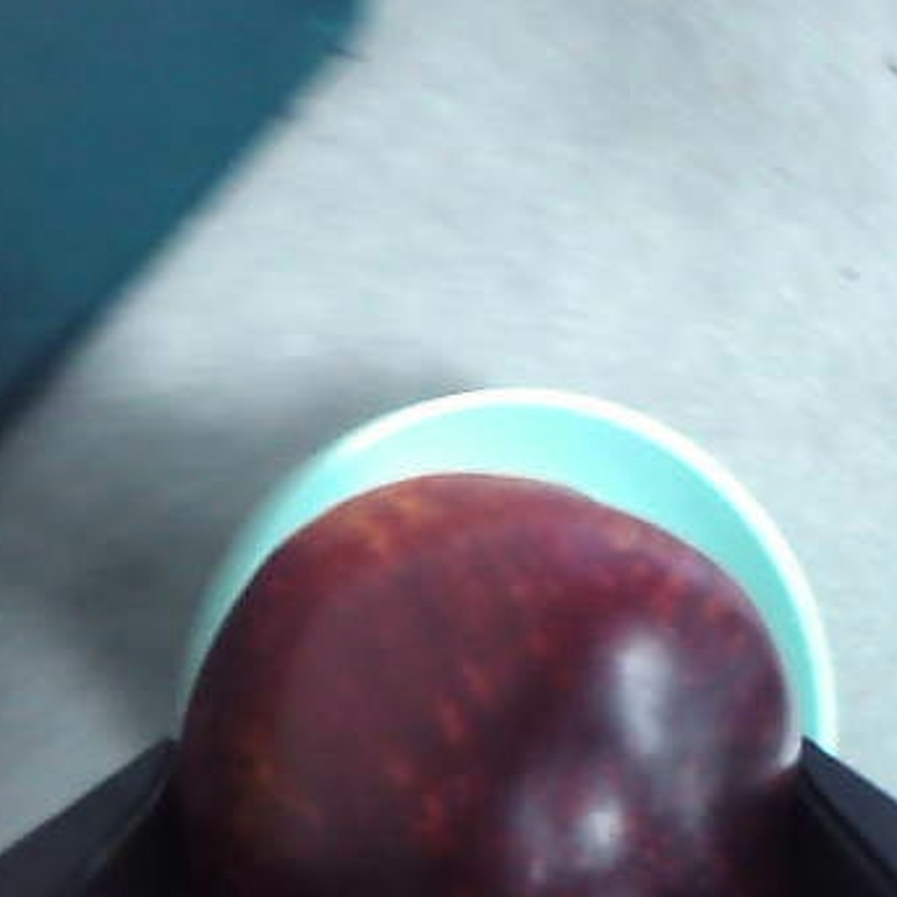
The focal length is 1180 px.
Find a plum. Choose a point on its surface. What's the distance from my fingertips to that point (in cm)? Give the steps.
Where the fingertips would meet: at (492, 768), depth ~ 12.3 cm
Plum: at (490, 798), depth ~ 8.9 cm
Ahead = object depth - fingertip depth = 8.9 - 12.3 = -3.4 cm
Right of the fingertips ~ 0.0 cm
Down from the fingertips ~ -0.6 cm
Straight-line distance = sqrt(ahead**2 + right**2 + down**2) = sqrt((-3.4)**2 + 0.0**2 + (-0.6)**2) = 3.5 cm
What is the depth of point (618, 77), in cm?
33.8
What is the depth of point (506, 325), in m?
0.306
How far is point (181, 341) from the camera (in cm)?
28.6
